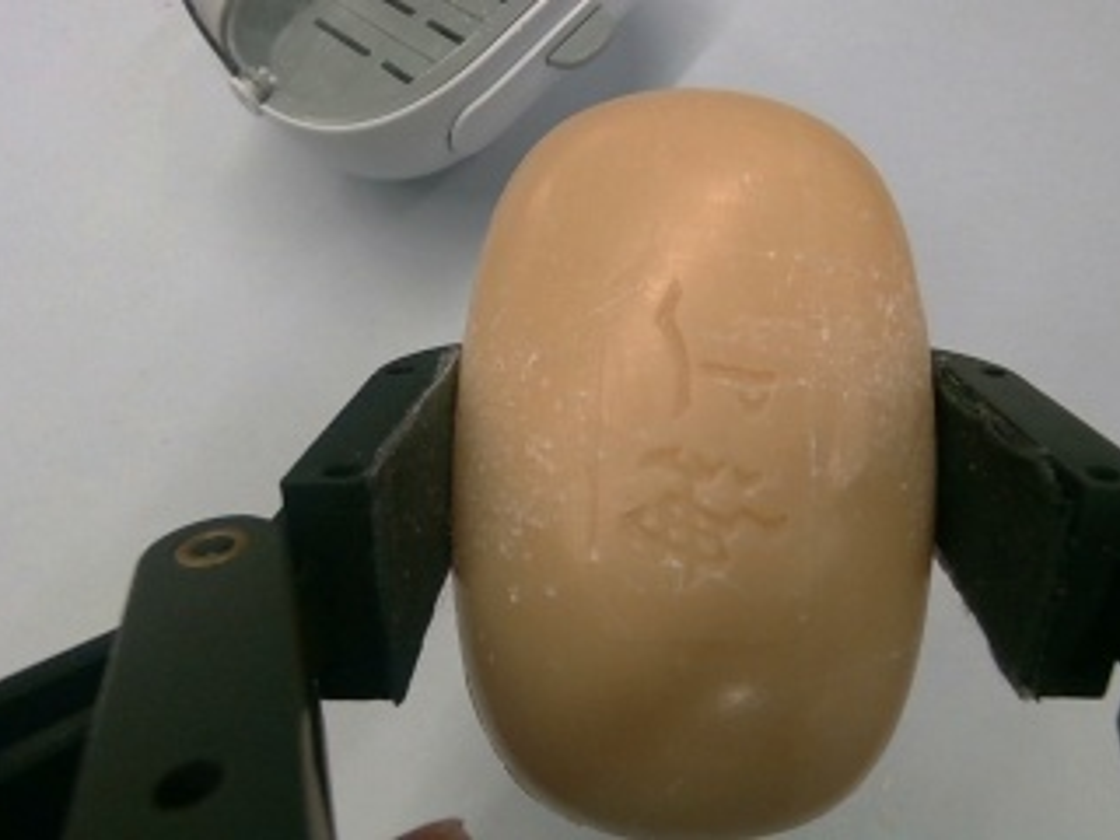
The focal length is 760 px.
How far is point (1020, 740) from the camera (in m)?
0.19
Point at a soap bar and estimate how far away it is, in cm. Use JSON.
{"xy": [694, 414], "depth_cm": 7.6}
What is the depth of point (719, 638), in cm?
7.5
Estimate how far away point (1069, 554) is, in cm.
7.0
